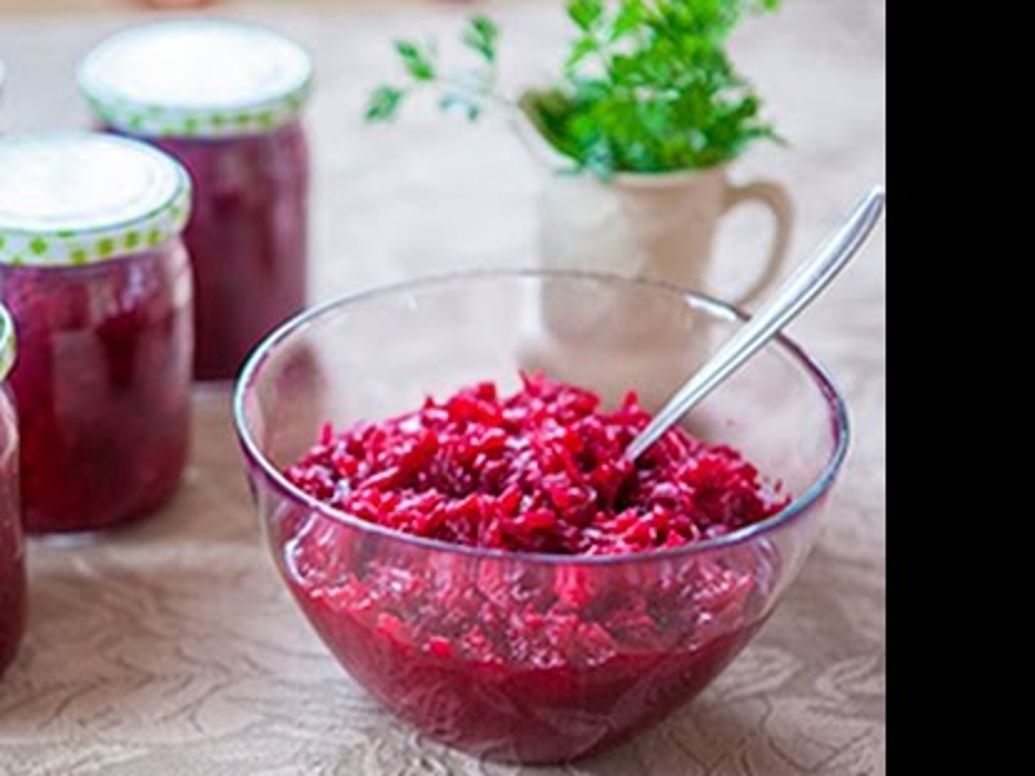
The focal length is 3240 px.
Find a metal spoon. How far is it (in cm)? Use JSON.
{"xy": [770, 319], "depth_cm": 107.9}
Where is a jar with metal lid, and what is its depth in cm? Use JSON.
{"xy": [95, 322], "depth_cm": 115.4}
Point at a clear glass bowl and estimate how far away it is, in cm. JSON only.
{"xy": [508, 590], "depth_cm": 100.5}
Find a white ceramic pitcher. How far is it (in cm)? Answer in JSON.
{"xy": [635, 249], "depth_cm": 122.5}
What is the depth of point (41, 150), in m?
1.20
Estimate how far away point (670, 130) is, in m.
1.21
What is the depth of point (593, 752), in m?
1.06
